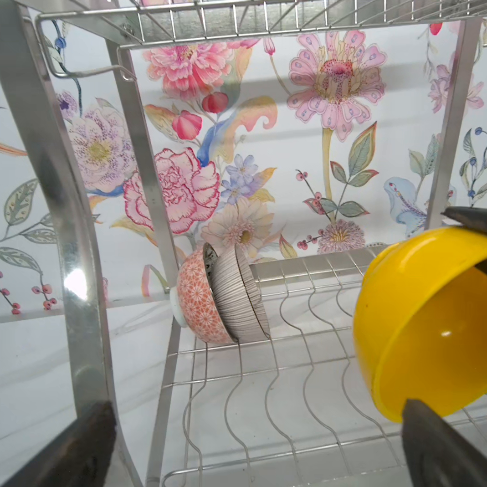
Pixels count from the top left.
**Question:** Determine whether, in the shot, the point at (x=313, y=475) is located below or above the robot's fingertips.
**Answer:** below

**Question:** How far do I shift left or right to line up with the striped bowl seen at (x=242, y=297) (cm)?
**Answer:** left by 1.8 cm

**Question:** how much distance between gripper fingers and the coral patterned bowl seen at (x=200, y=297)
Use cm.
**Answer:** approx. 22.6 cm

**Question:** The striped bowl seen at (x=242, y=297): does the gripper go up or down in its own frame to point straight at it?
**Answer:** down

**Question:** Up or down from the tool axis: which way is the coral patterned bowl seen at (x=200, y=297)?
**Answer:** down

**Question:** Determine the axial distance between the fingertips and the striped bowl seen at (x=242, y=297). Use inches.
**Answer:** approx. 7.6 in

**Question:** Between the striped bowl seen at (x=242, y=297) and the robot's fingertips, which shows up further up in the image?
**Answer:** the striped bowl seen at (x=242, y=297)

